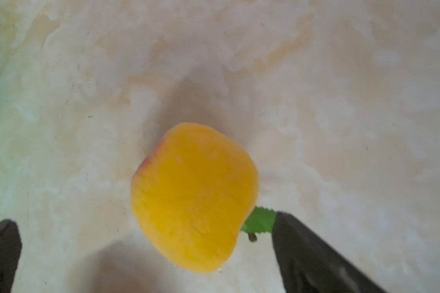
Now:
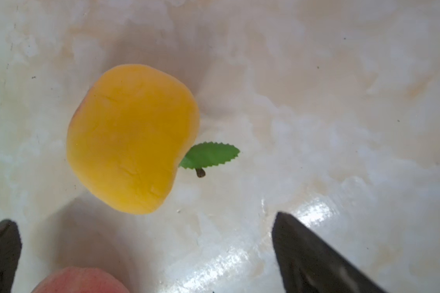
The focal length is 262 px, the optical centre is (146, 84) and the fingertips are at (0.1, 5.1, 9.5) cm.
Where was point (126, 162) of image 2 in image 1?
[197, 221]
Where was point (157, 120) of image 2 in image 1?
[227, 185]
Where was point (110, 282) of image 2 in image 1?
out of view
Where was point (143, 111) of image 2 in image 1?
[215, 175]
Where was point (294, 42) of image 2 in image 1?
[344, 120]
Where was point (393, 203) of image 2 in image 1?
out of view
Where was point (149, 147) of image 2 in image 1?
[218, 210]
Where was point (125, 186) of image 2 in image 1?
[194, 244]
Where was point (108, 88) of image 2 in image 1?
[181, 146]
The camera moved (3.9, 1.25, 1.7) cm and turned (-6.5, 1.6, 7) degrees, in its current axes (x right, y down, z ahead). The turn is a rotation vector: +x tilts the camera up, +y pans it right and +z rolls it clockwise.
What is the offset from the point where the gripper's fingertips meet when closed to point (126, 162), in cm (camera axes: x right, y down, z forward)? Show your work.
In image 1: (197, 221)
Lens distortion: small
Without the rotation = (197, 221) rotated by (6.5, -1.6, -7) degrees = (201, 178)
Shift in x = 201 - 126 = 75 px
Pixels from centre = 201 - 146 = 55 px
Depth = (focal length * move right - pixels from centre * move ahead) / shift = (262 * 3.9 - 55 * 1.7) / 75 = (1021.8 - 93.5) / 75 = 928.3 / 75 = 12.4 cm
Right of the camera: about -0.9 cm
Down from the camera: about 3.4 cm
Offset = (right, down, depth) - fingertips = (-0.9, 3.4, 12.4) - (0.1, 5.1, 9.5) = (-1.0, -1.7, 2.9) cm
Between the fingers? no
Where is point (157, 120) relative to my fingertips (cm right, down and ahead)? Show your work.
In image 1: (227, 185)
Lens distortion: small
Without the rotation = (227, 185) rotated by (6.5, -1.6, -7) degrees = (226, 142)
Shift in x = 226 - 157 = 69 px
Pixels from centre = 226 - 146 = 80 px
Depth = (focal length * move right - pixels from centre * move ahead) / shift = (262 * 3.9 - 80 * 1.7) / 69 = (1021.8 - 136) / 69 = 885.8 / 69 = 12.8 cm
Right of the camera: about 0.5 cm
Down from the camera: about 1.6 cm
Offset = (right, down, depth) - fingertips = (0.5, 1.6, 12.8) - (0.1, 5.1, 9.5) = (0.4, -3.5, 3.3) cm
Between the fingers? no
